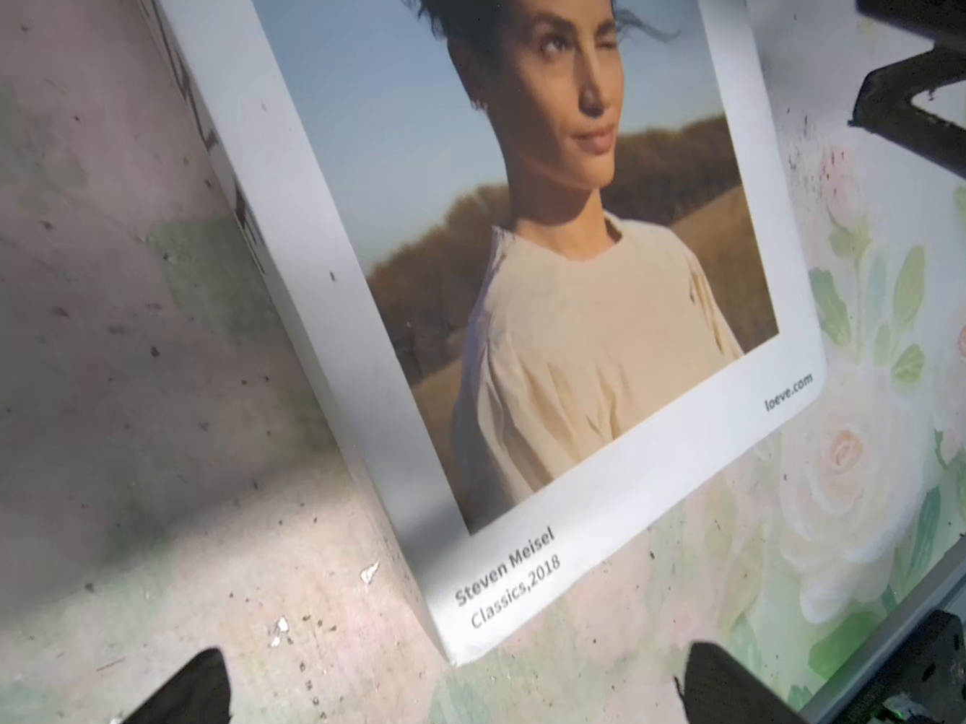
Forward distance along the gripper's pointing direction, fingertips to the white LOEWE portrait book at column 531, row 250?
Around 6.7 cm to go.
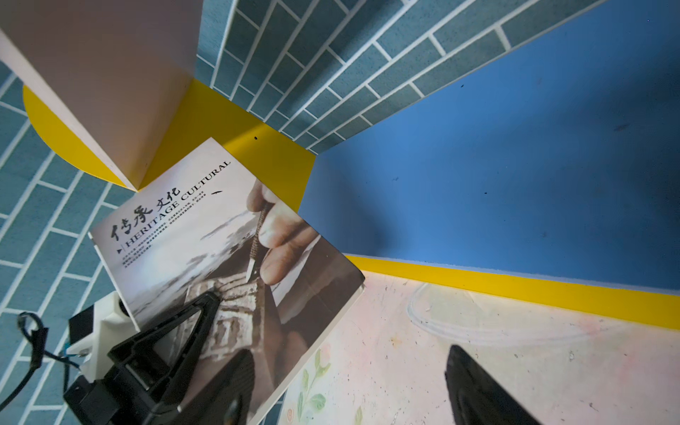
Forward distance along the gripper's pointing direction, fingertips to the white Heritage Cultural book at column 220, row 239?
Around 13.5 cm to go.
